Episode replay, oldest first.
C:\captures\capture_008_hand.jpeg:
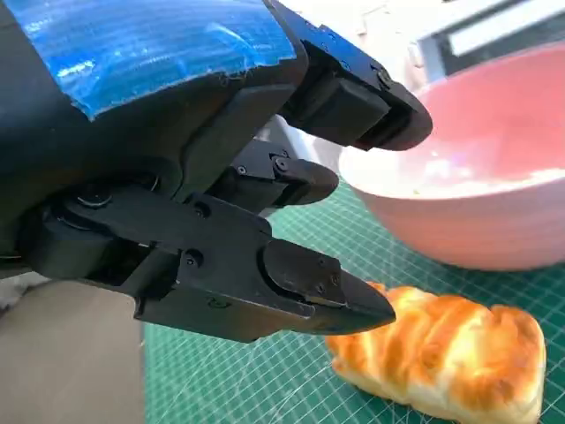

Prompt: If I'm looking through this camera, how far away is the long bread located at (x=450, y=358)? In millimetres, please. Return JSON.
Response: {"answer_mm": 156}

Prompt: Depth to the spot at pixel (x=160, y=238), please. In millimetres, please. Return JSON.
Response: {"answer_mm": 67}

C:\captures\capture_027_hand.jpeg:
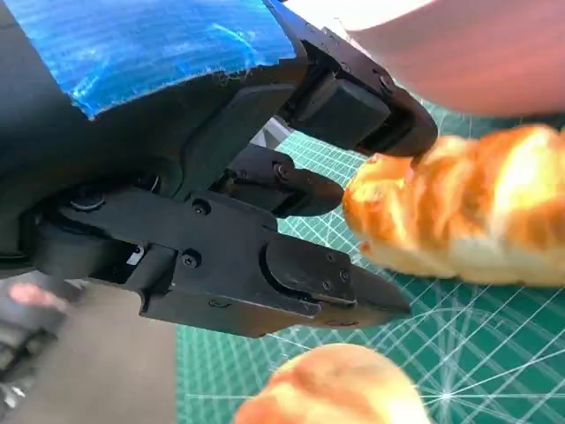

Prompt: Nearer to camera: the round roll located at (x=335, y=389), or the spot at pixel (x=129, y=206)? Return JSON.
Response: {"answer": "spot at pixel (x=129, y=206)"}

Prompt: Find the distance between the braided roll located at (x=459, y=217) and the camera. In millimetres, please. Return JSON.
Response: {"answer_mm": 123}

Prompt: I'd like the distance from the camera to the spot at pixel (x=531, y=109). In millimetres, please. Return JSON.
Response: {"answer_mm": 154}

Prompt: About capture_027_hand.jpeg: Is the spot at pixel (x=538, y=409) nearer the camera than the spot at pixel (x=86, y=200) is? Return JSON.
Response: {"answer": false}

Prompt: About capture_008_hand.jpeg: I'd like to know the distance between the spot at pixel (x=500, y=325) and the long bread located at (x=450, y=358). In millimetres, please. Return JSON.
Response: {"answer_mm": 30}

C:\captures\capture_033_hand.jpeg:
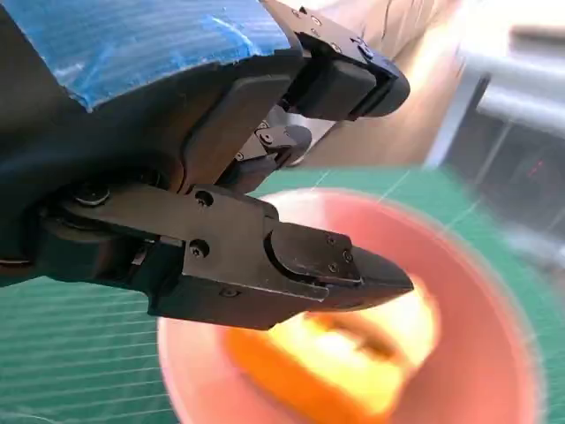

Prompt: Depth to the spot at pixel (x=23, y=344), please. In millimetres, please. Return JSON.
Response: {"answer_mm": 255}

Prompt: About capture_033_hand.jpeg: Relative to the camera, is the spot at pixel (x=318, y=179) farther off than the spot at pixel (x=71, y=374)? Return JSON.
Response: {"answer": true}

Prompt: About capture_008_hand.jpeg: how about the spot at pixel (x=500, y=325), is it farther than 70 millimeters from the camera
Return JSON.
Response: {"answer": true}

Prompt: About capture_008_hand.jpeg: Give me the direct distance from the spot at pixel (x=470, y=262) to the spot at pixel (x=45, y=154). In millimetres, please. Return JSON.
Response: {"answer_mm": 220}

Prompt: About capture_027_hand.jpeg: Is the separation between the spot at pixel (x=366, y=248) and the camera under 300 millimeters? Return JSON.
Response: {"answer": true}

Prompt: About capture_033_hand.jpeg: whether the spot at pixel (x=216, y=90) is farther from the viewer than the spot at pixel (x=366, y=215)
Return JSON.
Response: {"answer": false}

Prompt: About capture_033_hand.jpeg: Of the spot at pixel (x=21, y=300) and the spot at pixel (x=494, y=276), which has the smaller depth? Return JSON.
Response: {"answer": "spot at pixel (x=21, y=300)"}

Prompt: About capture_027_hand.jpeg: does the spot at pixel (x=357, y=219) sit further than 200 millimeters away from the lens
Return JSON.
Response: {"answer": false}

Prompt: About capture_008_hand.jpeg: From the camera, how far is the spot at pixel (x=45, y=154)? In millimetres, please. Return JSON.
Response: {"answer_mm": 52}

